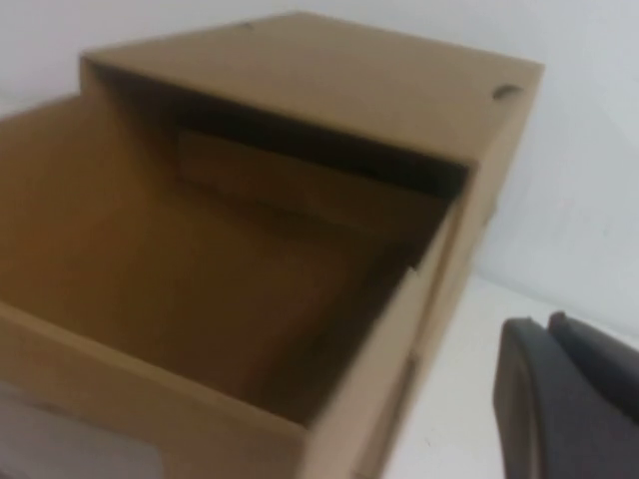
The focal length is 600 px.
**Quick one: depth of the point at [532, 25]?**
About 60.8 centimeters.

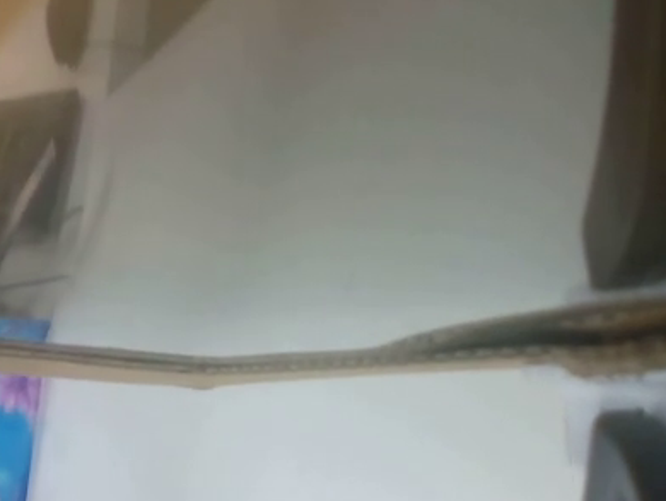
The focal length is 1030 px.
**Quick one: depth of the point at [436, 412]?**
About 42.7 centimeters.

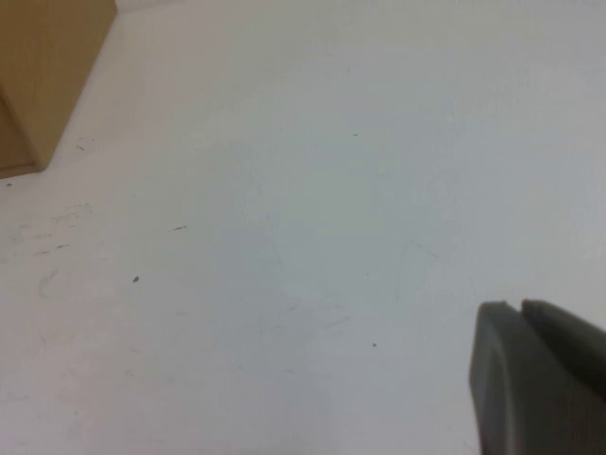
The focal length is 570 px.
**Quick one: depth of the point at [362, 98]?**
About 46.3 centimeters.

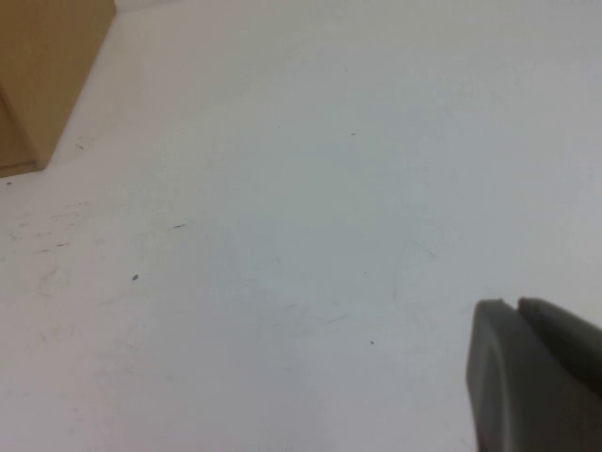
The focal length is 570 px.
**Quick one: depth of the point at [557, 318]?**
About 10.3 centimeters.

